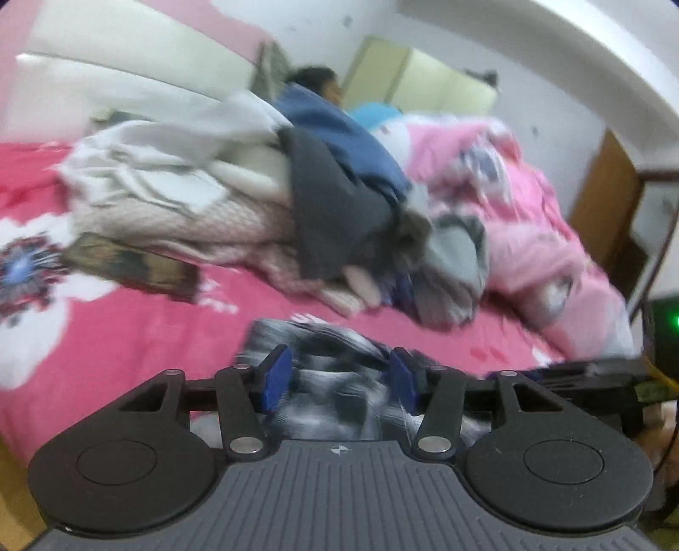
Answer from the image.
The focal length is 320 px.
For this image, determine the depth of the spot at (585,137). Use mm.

1864 millimetres

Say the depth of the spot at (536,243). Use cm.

68.3 centimetres

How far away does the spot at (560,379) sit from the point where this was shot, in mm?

184 millimetres

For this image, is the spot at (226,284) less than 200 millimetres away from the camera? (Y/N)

N

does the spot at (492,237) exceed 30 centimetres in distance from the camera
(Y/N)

Y

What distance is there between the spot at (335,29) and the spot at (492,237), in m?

1.616 metres

